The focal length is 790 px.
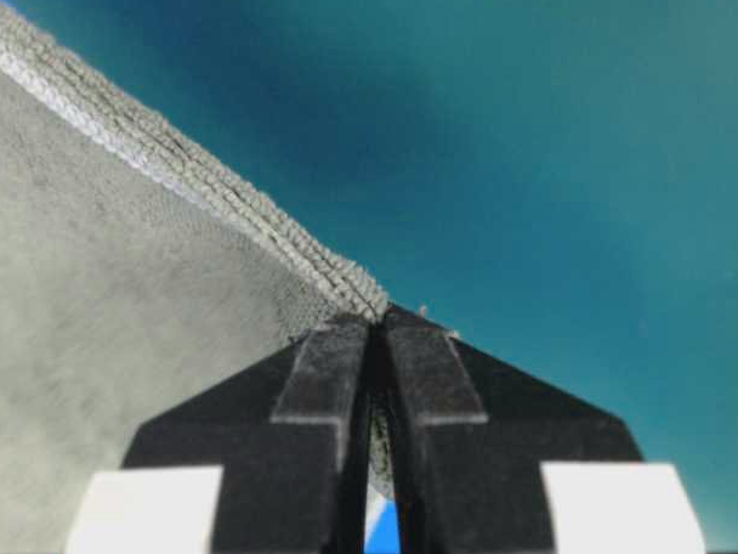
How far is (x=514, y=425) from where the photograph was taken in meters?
0.086

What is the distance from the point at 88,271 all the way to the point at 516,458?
0.634 feet

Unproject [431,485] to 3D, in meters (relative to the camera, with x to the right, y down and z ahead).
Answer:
(0.006, 0.021, 0.081)

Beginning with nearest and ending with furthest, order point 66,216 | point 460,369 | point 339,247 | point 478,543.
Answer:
point 478,543 < point 460,369 < point 66,216 < point 339,247

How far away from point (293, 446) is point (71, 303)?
0.179 metres

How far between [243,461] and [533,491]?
2.9 centimetres

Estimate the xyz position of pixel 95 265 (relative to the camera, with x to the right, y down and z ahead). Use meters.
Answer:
(-0.084, -0.004, 0.244)

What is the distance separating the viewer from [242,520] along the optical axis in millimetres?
76

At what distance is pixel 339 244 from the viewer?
505 mm

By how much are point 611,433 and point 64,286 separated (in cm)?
19.8

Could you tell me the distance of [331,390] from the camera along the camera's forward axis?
0.100 m

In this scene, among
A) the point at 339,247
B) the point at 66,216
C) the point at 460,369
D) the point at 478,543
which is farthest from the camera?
the point at 339,247

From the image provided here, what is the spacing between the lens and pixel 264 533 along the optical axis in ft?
0.248

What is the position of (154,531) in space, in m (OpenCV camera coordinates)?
(-0.021, 0.025, 0.076)

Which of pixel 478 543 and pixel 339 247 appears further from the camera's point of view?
pixel 339 247

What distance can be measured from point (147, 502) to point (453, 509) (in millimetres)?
30

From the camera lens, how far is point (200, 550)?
0.249 feet

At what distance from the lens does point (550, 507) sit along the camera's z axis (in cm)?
7.7

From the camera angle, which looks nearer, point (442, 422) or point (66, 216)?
point (442, 422)

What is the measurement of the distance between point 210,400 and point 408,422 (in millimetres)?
24

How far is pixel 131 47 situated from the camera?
20.09 inches

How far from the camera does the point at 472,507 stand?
7.7 cm

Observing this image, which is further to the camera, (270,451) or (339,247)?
(339,247)
